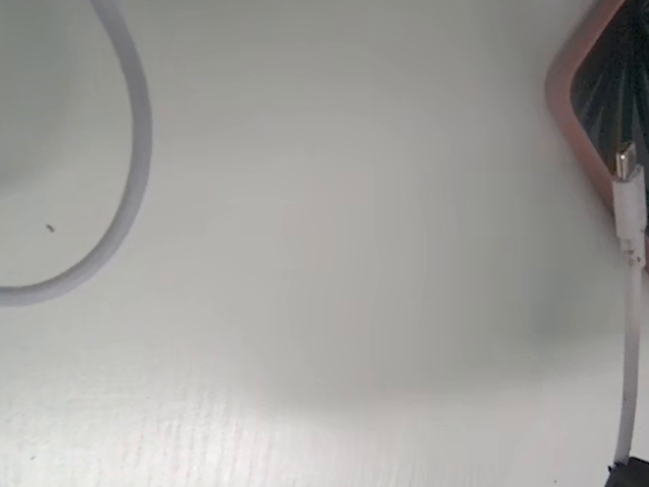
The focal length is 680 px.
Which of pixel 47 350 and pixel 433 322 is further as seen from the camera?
pixel 433 322

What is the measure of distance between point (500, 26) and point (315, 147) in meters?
0.084

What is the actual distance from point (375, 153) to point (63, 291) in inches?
3.99

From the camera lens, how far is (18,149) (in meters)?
0.173

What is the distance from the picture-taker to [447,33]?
228 mm

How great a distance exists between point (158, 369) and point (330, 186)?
0.237ft

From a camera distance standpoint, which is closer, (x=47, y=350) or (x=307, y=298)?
(x=47, y=350)

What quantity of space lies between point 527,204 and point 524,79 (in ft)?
0.147

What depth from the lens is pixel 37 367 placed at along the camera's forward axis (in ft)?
0.605

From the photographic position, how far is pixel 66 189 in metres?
0.180

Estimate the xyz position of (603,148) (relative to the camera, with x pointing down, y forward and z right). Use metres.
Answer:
(-0.036, 0.260, 0.111)

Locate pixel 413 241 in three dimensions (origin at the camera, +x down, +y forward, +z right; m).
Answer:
(-0.001, 0.236, 0.031)

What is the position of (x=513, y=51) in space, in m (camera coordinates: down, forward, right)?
(-0.067, 0.243, 0.070)

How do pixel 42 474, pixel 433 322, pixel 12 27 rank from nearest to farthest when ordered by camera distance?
pixel 12 27 → pixel 42 474 → pixel 433 322

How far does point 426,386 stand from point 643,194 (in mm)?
107

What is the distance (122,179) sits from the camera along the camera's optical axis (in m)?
0.186

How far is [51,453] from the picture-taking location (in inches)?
7.48

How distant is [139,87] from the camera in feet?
0.592

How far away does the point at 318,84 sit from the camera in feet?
0.683

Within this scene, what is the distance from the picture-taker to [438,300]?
24.6cm

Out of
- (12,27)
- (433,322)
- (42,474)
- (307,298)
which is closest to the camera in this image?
(12,27)

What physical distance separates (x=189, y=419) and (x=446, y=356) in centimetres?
9.6
